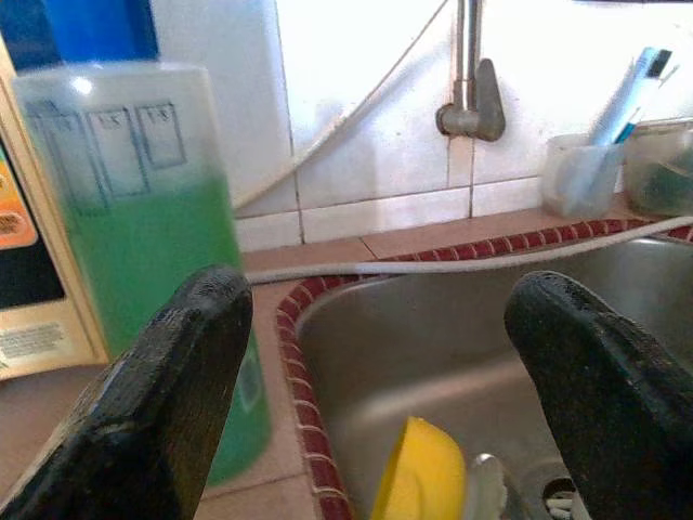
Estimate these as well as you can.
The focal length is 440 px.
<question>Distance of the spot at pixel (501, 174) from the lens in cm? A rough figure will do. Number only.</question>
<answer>47</answer>
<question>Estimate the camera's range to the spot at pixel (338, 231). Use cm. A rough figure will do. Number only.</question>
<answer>44</answer>
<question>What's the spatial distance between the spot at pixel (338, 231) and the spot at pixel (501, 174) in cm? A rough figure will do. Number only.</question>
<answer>19</answer>
